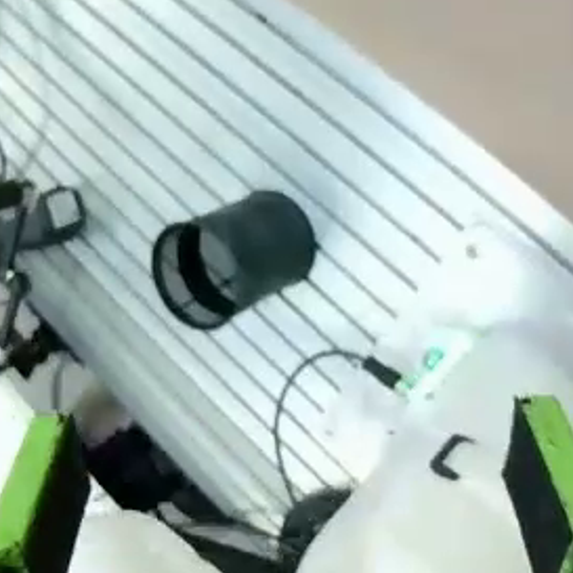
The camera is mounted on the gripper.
Tell me how wide the black cylinder at (223, 259) is. In centimeters, please. Answer: 7.2 cm
What's the depth to the black cylinder at (223, 259) in centimeters? Answer: 52.9 cm
I need the length of the black cylinder at (223, 259). In centimeters, please. Answer: 12.4 cm
